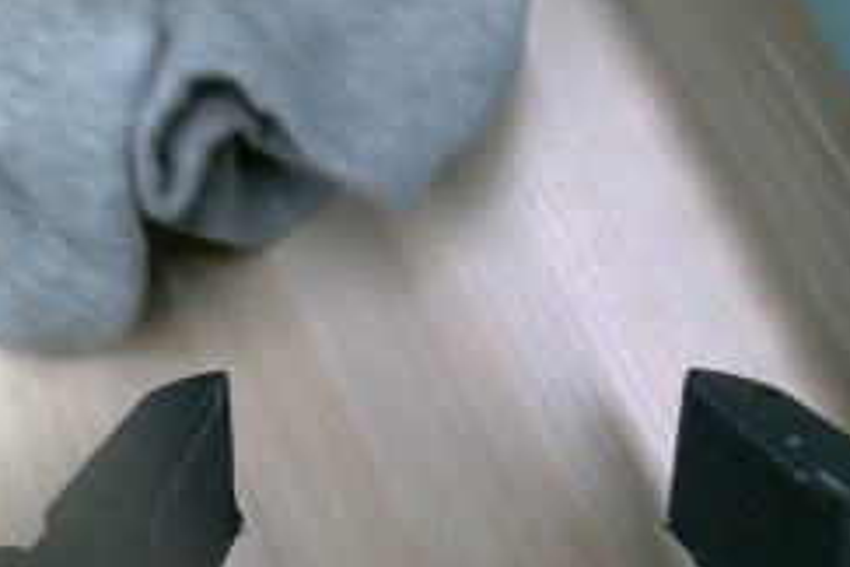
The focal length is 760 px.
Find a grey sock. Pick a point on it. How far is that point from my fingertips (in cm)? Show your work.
Where the fingertips would meet: pixel (447, 421), depth: about 11.2 cm
Grey sock: pixel (334, 71), depth: about 11.8 cm
Ahead = object depth - fingertip depth = 11.8 - 11.2 = 0.6 cm
Right of the fingertips: about -1.7 cm
Down from the fingertips: about -5.4 cm
Straight-line distance = sqrt(ahead^2 + right^2 + down^2) = sqrt(0.6^2 + (-1.7)^2 + (-5.4)^2) = 5.7 cm
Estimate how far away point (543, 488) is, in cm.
13.1
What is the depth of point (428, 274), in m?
0.137
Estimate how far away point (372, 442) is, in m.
0.136
